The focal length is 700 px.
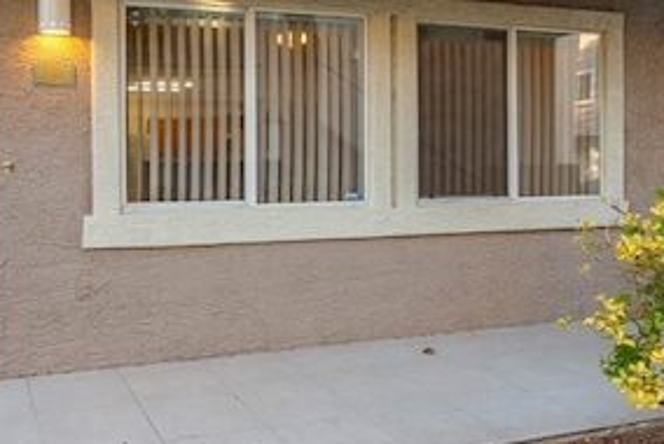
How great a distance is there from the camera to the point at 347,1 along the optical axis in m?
5.16

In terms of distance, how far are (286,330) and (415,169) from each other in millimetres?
1593

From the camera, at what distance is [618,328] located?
360 centimetres

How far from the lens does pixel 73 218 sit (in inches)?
174

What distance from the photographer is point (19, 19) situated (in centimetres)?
416

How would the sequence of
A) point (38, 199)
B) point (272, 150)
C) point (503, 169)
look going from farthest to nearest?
point (503, 169) → point (272, 150) → point (38, 199)

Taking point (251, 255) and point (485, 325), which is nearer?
point (251, 255)

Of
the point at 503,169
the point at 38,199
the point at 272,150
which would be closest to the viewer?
the point at 38,199

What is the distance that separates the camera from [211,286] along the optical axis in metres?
4.86

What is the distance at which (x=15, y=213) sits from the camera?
14.0 feet

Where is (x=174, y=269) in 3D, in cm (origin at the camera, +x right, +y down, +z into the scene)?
(-109, 32, 474)

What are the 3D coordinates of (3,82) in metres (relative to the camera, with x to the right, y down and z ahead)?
(-2.08, -0.88, 4.15)

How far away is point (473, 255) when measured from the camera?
5.80m

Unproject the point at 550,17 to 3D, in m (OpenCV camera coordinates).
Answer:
(1.78, -1.71, 5.97)

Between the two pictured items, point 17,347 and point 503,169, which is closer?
point 17,347

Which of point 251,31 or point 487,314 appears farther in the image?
point 487,314

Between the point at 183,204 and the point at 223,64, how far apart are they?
1.05m

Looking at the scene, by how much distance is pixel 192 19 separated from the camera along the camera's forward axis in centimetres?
480

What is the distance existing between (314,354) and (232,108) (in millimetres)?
1848

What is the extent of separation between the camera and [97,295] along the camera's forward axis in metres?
4.52

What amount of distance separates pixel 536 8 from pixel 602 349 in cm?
272

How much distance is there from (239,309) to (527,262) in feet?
8.11

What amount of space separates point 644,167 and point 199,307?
412 cm
